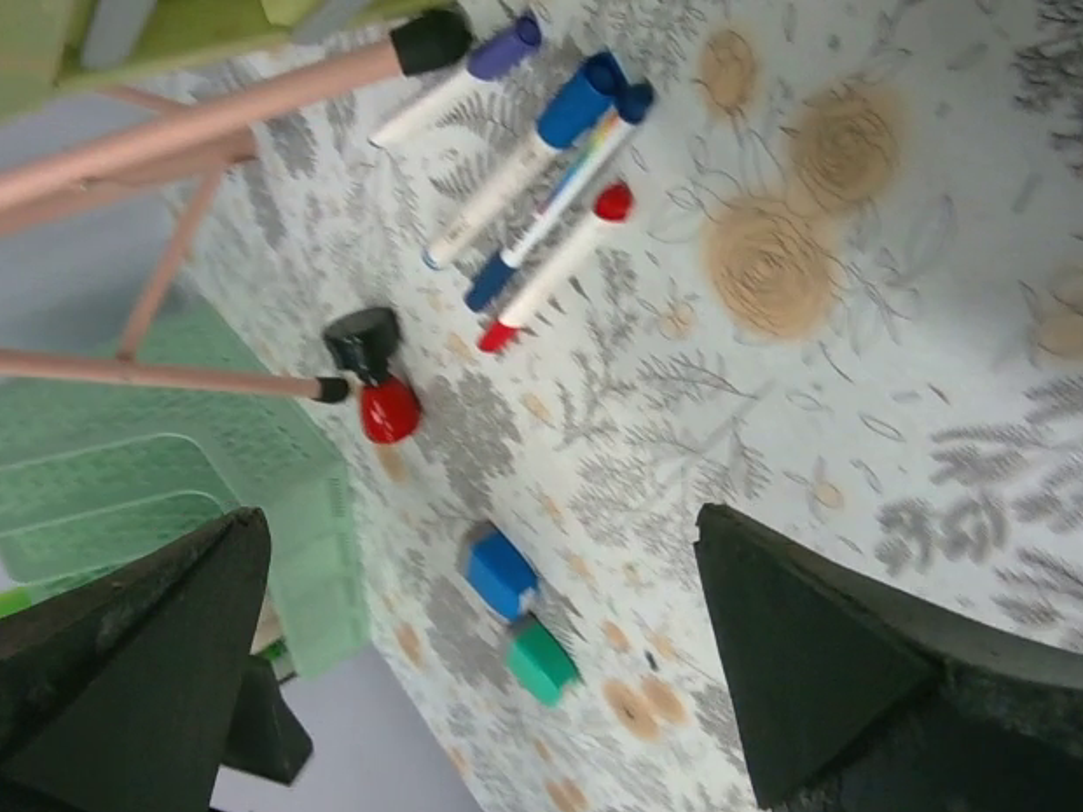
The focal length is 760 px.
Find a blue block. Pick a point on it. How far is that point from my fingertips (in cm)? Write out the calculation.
Where the fingertips would meet: pixel (481, 521), depth ≈ 14.9 cm
Blue block: pixel (502, 577), depth ≈ 43.8 cm
Forward = object depth - fingertip depth = 43.8 - 14.9 = 28.9 cm
Right of the fingertips ≈ 1.0 cm
Down from the fingertips ≈ 6.8 cm
Distance = √(forward² + right² + down²) = √(28.9² + 1.0² + 6.8²) = 29.7 cm
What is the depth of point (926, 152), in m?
0.175
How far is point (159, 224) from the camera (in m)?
0.755
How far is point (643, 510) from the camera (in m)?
0.330
